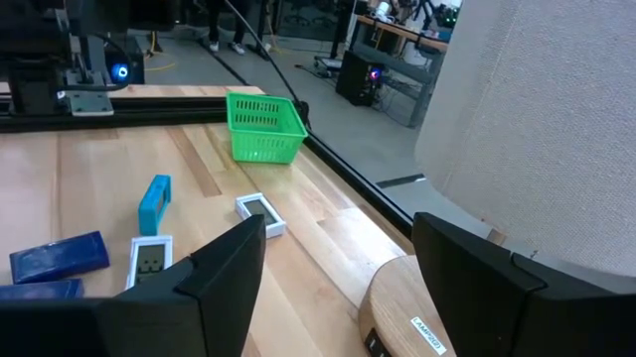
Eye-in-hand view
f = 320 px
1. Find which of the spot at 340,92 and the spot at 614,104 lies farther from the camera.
The spot at 340,92.
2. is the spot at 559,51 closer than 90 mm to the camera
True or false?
False.
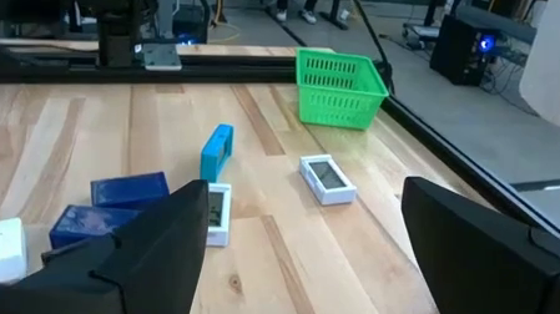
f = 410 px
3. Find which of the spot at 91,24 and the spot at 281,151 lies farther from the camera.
The spot at 91,24.
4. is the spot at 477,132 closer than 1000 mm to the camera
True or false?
False.
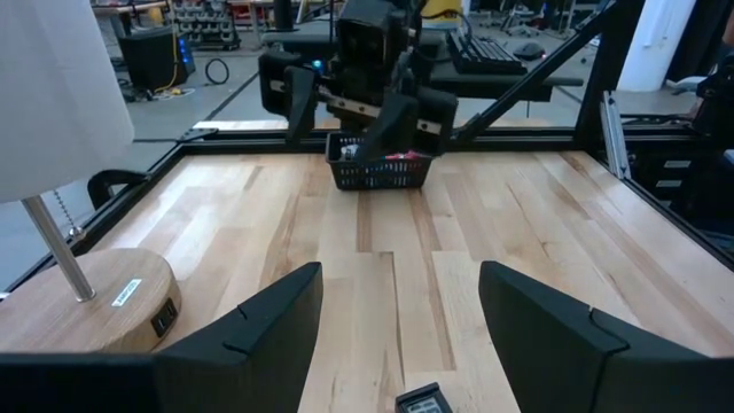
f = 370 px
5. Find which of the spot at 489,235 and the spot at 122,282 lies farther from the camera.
The spot at 489,235.
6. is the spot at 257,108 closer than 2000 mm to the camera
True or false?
False.
